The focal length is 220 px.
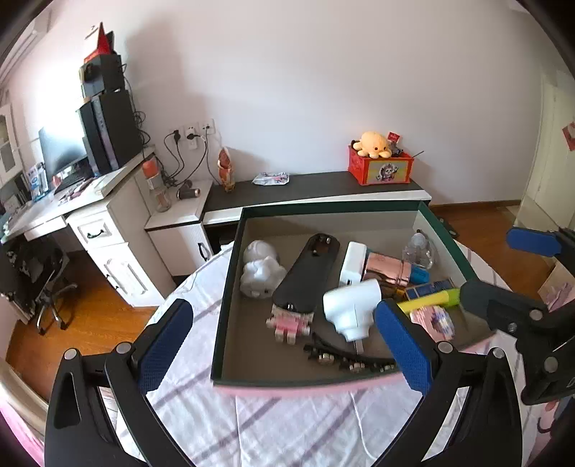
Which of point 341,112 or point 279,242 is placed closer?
point 279,242

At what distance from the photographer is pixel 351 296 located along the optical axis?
0.629 feet

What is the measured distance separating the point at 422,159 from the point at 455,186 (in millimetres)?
512

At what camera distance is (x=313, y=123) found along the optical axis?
3.495 feet

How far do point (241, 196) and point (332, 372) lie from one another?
100.0 centimetres

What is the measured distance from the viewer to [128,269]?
85.6 cm

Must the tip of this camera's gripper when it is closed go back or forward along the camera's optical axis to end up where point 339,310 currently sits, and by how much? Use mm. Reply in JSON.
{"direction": "forward", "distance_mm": 61}

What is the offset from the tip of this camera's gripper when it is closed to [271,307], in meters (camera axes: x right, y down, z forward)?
(-0.012, 0.045, 0.108)

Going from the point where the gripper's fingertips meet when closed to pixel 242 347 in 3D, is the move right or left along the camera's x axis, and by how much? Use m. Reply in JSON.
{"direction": "left", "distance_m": 0.040}

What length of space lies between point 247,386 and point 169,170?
1257 millimetres

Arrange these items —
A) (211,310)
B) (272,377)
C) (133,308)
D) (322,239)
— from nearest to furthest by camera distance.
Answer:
1. (272,377)
2. (211,310)
3. (322,239)
4. (133,308)

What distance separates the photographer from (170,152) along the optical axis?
1.050m

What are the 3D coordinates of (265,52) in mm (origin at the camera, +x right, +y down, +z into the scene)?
(-84, -895, 802)

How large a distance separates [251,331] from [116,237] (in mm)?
841

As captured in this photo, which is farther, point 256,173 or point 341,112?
point 256,173

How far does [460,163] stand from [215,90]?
1.785 m

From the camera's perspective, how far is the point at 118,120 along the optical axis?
70.2 cm

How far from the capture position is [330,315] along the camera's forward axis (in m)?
0.196

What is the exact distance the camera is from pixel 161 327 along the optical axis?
8.0 cm

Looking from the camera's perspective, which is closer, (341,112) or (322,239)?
(322,239)

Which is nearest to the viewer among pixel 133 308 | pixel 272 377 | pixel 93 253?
pixel 272 377

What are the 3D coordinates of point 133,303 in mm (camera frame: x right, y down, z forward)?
(-858, 386, 1023)

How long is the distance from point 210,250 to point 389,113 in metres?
1.249

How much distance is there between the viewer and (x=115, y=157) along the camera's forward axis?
0.723 m

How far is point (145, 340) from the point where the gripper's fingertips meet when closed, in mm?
83

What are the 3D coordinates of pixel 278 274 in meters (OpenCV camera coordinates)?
(-0.004, 0.040, 0.233)

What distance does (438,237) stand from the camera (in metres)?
0.256
